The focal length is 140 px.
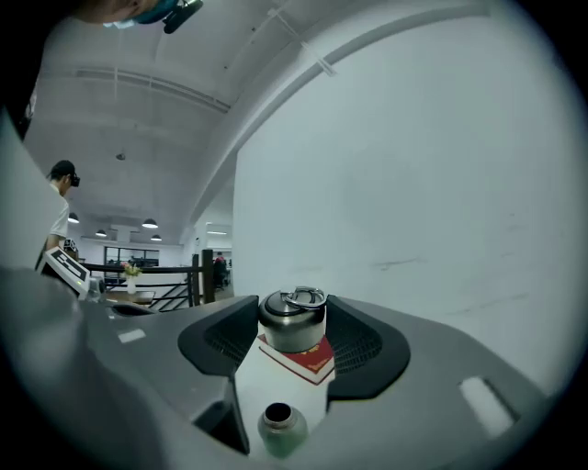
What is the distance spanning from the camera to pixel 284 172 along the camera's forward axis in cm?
66.9

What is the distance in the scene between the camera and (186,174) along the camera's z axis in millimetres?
3099

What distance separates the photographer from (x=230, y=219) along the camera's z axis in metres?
4.33

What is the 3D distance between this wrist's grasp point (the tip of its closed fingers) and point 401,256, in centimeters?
35.7

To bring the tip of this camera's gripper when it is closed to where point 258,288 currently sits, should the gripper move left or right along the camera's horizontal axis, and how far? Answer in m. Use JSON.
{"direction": "left", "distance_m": 0.197}

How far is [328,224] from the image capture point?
1.565ft

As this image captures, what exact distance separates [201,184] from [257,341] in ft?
8.73

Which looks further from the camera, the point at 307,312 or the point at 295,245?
the point at 295,245

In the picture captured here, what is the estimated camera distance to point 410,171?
0.30 m

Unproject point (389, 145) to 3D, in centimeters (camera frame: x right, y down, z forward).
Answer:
(29.5, -26.3, 34.5)

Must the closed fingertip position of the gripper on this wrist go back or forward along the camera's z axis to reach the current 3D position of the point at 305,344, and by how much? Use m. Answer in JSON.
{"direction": "back", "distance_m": 0.025}

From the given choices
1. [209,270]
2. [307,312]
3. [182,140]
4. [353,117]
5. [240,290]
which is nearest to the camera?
[307,312]

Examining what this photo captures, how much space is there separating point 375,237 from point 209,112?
3.00 meters

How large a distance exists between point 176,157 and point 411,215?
164.26 inches

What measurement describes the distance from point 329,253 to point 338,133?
46.6 centimetres

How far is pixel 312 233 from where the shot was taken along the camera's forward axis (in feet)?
1.71

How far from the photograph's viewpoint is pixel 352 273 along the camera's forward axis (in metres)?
0.40

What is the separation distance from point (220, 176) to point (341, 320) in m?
1.92

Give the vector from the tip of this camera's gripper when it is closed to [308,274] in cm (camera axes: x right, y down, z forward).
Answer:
(5.9, 12.2, 41.0)

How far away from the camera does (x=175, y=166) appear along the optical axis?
9.010 ft

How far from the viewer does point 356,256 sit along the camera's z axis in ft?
1.31

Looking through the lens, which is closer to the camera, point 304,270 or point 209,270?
point 304,270

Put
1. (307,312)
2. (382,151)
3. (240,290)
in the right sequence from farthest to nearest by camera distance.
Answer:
(240,290) → (382,151) → (307,312)

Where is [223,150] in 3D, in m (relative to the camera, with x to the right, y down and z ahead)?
(-0.864, -0.967, 1.444)

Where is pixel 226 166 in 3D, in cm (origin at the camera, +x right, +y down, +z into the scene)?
(-77.7, -71.7, 140.7)

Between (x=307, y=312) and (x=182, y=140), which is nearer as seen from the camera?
(x=307, y=312)

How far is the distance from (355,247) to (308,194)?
279mm
